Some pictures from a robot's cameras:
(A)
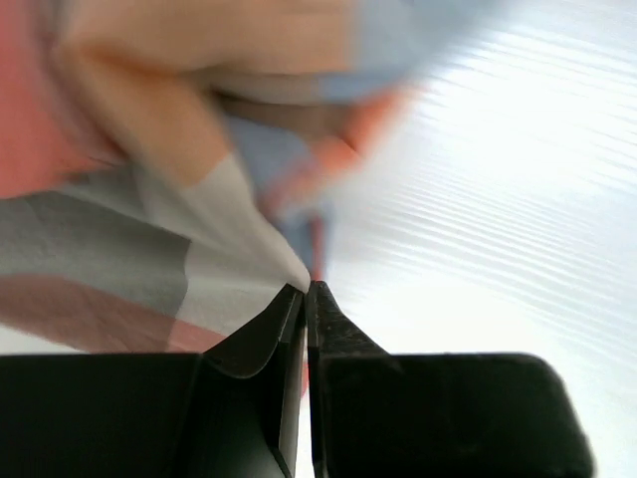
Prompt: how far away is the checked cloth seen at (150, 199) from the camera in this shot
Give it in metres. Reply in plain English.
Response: The photo places the checked cloth seen at (150, 199) at a depth of 0.152 m.

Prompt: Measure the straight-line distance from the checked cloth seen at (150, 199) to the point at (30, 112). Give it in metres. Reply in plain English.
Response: A straight line from the checked cloth seen at (150, 199) to the point at (30, 112) would be 0.049 m long.

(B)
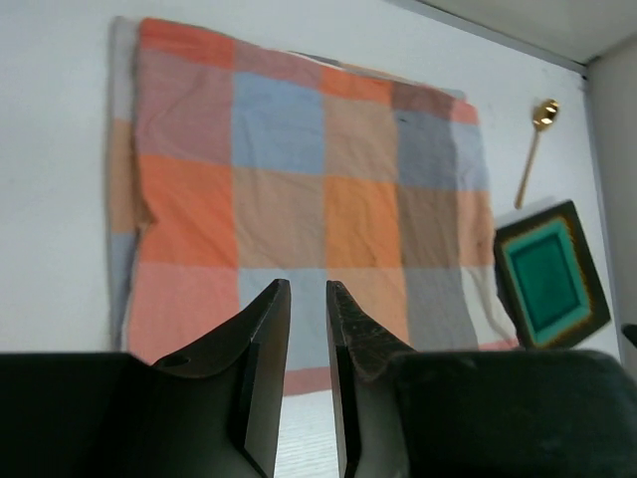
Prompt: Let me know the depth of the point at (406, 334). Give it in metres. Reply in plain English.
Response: In camera coordinates, the point at (406, 334) has a depth of 0.461 m.

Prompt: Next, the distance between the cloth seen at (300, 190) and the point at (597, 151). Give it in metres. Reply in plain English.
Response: Measured point to point, the cloth seen at (300, 190) and the point at (597, 151) are 0.635 m apart.

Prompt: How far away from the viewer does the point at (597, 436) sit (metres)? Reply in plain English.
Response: Along the camera's viewing axis, the point at (597, 436) is 0.030 m out.

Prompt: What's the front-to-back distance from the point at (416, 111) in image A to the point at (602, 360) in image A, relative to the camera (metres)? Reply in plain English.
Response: The distance from the camera to the point at (602, 360) in image A exceeds that to the point at (416, 111) in image A by 0.023 m.

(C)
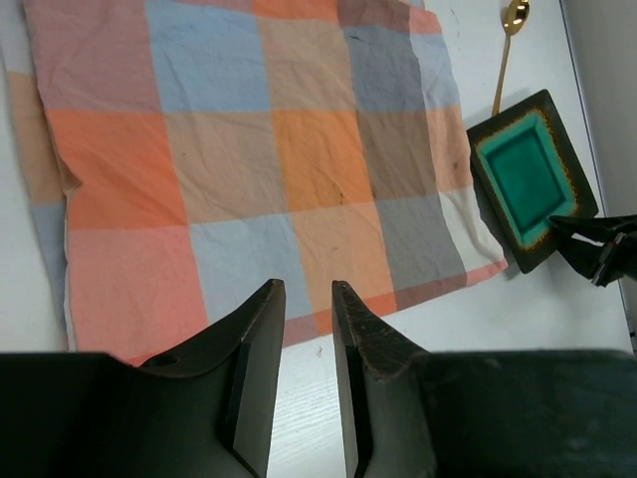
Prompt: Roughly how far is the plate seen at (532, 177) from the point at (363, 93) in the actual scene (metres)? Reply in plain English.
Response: The Euclidean distance from the plate seen at (532, 177) to the point at (363, 93) measures 0.293 m.

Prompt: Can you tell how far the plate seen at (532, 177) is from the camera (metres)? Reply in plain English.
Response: Along the camera's viewing axis, the plate seen at (532, 177) is 0.557 m out.

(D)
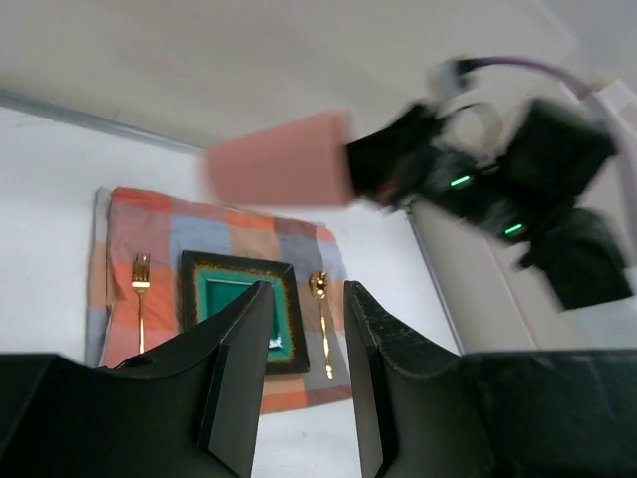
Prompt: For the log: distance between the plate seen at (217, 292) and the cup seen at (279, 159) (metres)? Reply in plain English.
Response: From the plate seen at (217, 292) to the cup seen at (279, 159) it is 0.372 m.

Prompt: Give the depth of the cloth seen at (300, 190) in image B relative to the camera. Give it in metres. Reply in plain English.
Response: The cloth seen at (300, 190) in image B lies at roughly 0.422 m from the camera.

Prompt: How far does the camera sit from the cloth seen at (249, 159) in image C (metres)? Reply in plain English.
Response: Looking through the camera, the cloth seen at (249, 159) in image C is about 0.378 m away.

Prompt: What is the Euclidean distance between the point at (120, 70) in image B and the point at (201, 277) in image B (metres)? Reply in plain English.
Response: Measured in 3D, the distance from the point at (120, 70) in image B to the point at (201, 277) in image B is 0.207 m.

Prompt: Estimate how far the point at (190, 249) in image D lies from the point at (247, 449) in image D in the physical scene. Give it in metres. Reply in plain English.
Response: Taking depth into account, the point at (247, 449) in image D and the point at (190, 249) in image D are 0.579 m apart.

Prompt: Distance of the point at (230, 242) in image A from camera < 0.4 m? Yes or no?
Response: Yes

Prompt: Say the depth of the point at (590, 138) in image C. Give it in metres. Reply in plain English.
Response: The point at (590, 138) in image C sits 0.663 m from the camera.

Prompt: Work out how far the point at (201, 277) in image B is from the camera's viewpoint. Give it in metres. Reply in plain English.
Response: The range from the camera to the point at (201, 277) in image B is 0.366 m.

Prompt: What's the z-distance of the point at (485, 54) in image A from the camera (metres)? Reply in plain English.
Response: The camera sees the point at (485, 54) in image A at a depth of 0.135 m.

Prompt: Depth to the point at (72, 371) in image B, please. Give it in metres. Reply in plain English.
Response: The point at (72, 371) in image B has a depth from the camera of 0.033 m.

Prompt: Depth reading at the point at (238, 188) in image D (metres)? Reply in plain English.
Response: The distance from the camera to the point at (238, 188) in image D comes out to 0.346 m.

